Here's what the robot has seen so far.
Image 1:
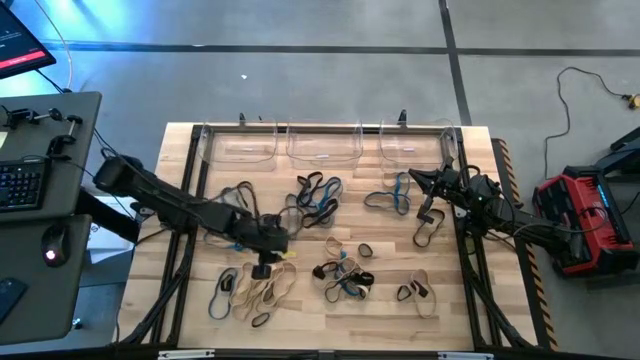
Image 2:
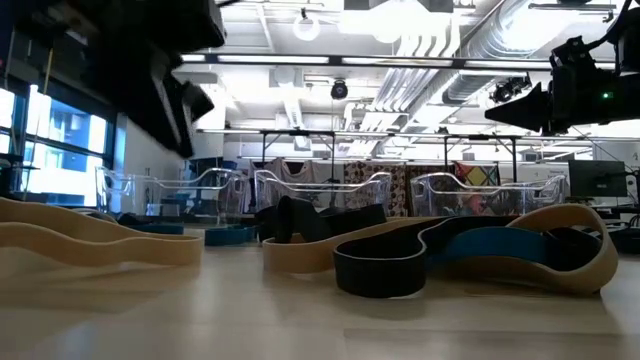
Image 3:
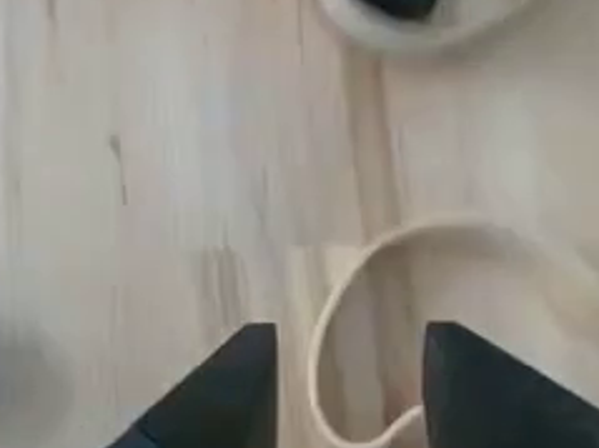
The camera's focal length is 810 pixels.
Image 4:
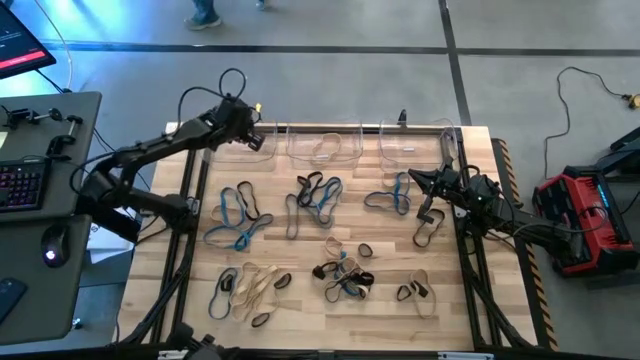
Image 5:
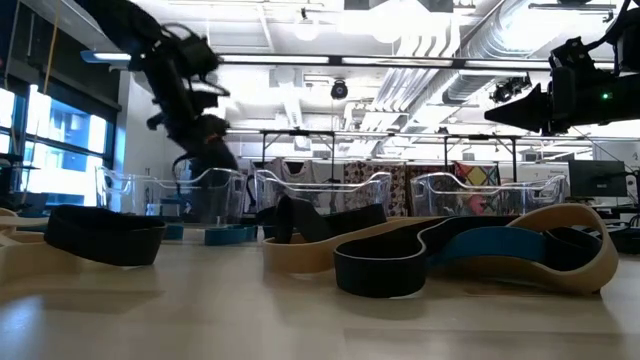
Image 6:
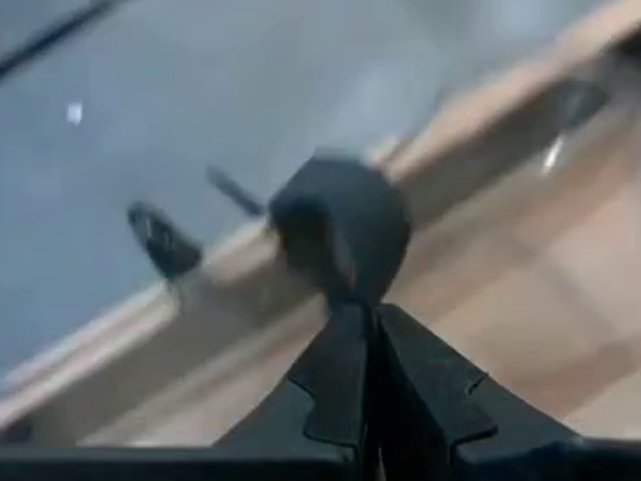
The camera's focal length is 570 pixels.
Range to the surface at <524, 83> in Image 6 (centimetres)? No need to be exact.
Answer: 24 cm
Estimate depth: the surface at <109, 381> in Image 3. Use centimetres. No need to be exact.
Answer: 18 cm
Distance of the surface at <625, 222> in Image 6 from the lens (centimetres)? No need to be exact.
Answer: 23 cm
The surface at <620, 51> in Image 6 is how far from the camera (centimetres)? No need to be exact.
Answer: 24 cm
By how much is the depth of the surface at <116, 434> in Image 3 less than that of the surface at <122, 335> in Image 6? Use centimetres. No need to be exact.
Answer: 7 cm
